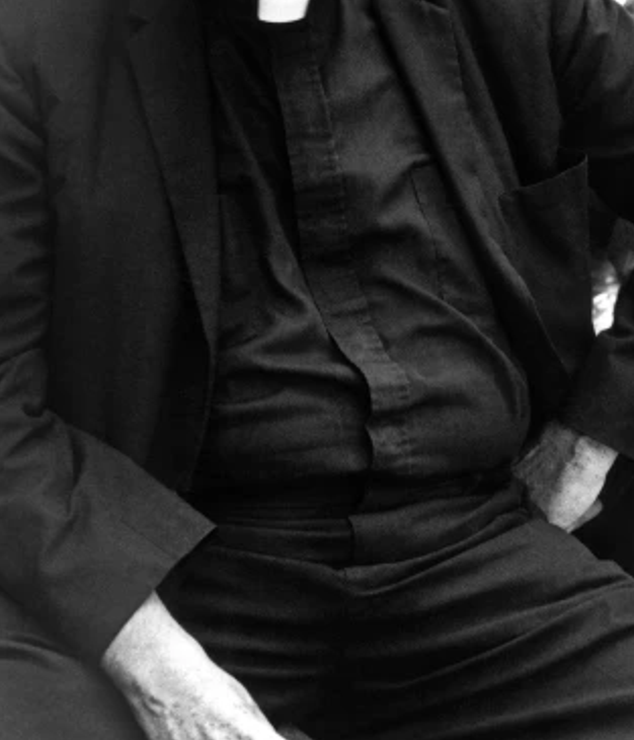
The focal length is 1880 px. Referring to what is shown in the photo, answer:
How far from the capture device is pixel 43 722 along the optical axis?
200 cm

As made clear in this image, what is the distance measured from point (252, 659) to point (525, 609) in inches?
12.8

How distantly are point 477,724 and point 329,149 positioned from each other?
2.27 feet

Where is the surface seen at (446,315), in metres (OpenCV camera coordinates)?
(0.16, -0.07, 2.25)

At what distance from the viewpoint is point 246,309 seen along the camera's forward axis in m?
2.22

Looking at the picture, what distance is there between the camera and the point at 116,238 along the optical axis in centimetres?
218

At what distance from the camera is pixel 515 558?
7.38 feet

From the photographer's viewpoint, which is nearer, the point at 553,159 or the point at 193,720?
the point at 193,720

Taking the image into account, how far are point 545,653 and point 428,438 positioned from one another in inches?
11.1

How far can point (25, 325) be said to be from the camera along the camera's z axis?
7.17 ft

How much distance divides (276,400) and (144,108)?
1.23ft

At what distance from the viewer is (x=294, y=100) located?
224 centimetres

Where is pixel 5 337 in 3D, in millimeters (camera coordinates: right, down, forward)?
(-357, -37, 2176)

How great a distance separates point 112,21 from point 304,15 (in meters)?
0.23

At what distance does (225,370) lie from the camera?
2.20 metres

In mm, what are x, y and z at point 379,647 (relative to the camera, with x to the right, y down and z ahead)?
(74, 325, 2221)

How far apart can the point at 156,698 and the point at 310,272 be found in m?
0.54

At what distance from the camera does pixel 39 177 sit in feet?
7.14

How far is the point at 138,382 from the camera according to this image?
219cm
